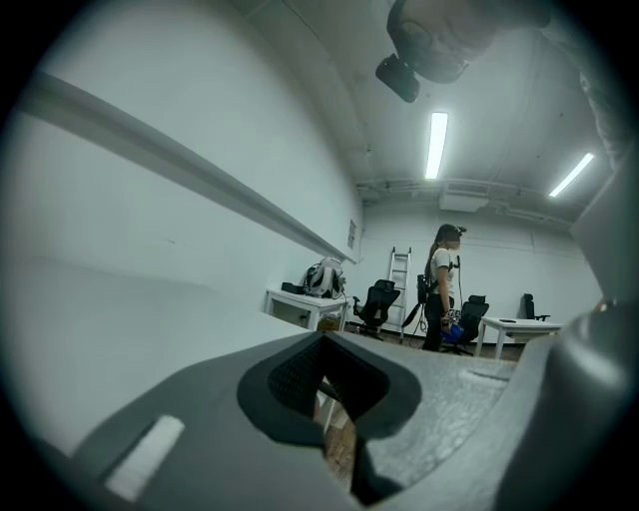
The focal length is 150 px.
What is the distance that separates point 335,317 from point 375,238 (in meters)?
2.021

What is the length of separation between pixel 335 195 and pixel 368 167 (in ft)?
2.940

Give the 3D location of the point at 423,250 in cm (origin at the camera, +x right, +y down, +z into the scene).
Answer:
(215.6, -13.3, 278.0)

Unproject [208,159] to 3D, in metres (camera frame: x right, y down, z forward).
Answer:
(-0.642, -0.559, 0.657)

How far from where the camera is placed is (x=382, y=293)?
80.32 inches

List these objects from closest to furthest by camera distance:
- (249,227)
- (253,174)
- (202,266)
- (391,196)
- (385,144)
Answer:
(202,266) < (253,174) < (249,227) < (385,144) < (391,196)

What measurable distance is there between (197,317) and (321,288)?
107.4cm

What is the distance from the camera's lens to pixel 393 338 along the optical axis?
2405mm

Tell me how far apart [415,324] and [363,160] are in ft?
10.508

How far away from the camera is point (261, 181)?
1.014 m

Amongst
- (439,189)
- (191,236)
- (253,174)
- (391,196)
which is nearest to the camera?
(191,236)

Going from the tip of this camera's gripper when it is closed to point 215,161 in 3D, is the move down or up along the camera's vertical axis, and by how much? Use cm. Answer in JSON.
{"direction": "up", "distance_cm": 61.7}

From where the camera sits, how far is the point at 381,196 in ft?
10.717

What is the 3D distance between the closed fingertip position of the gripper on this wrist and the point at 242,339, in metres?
0.355

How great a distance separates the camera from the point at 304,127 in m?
1.356

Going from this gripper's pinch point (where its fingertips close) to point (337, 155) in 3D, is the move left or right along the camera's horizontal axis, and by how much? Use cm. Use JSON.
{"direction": "right", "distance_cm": 27.4}

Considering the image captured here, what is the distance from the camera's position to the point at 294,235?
1.613m

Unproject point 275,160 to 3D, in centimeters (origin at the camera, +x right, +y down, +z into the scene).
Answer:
(-37.4, -80.0, 109.9)

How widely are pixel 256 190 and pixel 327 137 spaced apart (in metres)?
1.585

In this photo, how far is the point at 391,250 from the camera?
3084mm

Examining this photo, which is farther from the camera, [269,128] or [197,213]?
[269,128]

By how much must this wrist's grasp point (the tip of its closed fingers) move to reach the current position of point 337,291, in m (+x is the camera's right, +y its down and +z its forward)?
(0.176, 0.316, 1.421)

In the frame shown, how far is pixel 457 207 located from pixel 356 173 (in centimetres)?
217.6

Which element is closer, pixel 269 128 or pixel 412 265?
pixel 269 128

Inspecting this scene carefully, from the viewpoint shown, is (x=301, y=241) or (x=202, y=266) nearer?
(x=202, y=266)

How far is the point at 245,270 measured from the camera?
3.674ft

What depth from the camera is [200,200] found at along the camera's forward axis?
2.529ft
